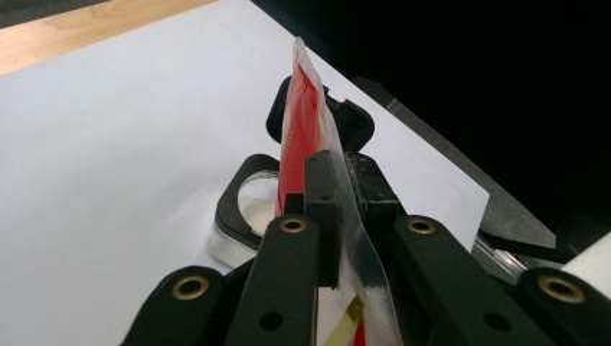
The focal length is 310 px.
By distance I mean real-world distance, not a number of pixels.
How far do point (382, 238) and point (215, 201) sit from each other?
0.253 meters

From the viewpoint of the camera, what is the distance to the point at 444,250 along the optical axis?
0.215ft

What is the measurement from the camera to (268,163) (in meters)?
0.259

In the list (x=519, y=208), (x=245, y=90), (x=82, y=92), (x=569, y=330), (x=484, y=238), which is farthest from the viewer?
(x=519, y=208)

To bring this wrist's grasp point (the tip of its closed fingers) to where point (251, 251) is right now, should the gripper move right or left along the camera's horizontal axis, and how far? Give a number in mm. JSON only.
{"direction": "left", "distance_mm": 51}

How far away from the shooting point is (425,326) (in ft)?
0.213

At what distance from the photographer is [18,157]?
27.0 centimetres

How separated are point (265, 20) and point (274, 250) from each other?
1.628ft

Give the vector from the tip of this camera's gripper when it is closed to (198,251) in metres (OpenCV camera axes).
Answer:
(-0.107, 0.065, 0.169)

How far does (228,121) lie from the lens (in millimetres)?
367

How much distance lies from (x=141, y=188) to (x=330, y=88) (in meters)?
0.291

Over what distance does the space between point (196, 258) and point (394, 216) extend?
0.238 metres

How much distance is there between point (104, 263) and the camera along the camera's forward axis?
0.827 ft

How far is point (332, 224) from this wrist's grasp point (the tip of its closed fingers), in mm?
31

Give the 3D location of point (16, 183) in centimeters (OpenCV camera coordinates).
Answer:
(-24.1, 1.0, 25.9)

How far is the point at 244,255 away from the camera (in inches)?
9.83

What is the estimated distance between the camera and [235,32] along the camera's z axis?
450 mm

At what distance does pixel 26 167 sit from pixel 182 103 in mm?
155

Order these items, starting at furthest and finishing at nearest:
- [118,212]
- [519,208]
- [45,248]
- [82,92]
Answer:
[519,208] → [82,92] → [118,212] → [45,248]

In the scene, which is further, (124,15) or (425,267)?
(124,15)

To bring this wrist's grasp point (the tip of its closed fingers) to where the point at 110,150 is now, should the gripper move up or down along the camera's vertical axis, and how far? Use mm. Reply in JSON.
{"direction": "up", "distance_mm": 28}

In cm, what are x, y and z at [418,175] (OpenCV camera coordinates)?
(15.9, 0.4, 43.3)

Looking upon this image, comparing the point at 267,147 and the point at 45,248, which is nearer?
the point at 45,248

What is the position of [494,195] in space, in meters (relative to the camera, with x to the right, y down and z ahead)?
(0.921, 0.112, 1.496)

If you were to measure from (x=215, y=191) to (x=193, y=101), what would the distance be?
119mm

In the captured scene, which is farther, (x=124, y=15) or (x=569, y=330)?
(x=124, y=15)

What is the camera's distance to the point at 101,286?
243mm
